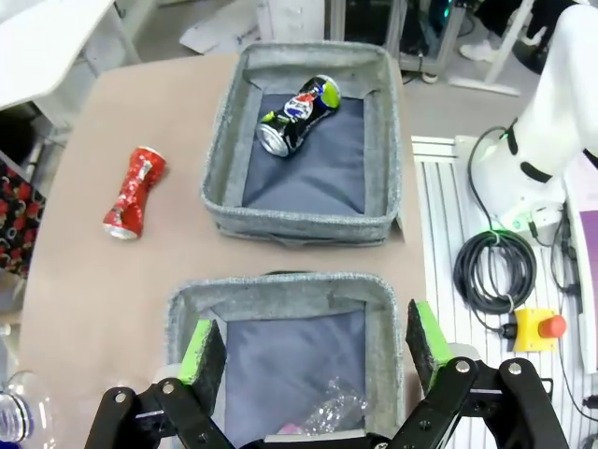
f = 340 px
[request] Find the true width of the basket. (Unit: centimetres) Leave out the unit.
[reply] 22.3
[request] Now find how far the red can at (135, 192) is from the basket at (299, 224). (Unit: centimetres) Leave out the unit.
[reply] 22.9
